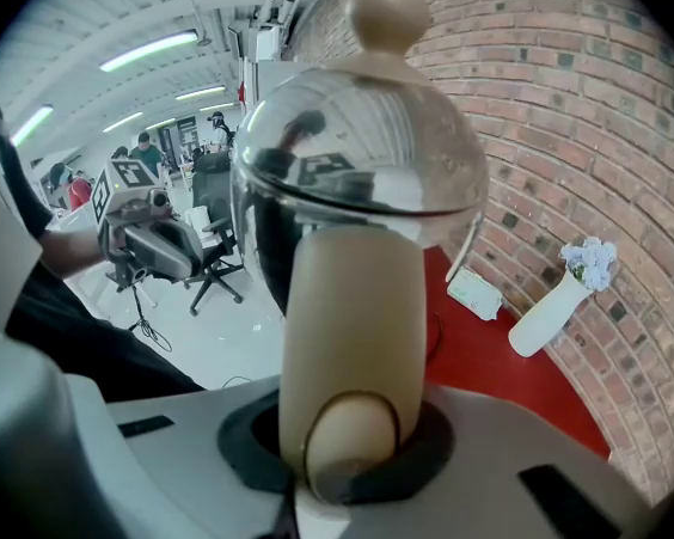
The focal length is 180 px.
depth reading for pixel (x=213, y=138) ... 220 cm
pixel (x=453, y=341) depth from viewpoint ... 36 cm
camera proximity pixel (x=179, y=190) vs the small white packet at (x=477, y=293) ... the small white packet at (x=477, y=293)
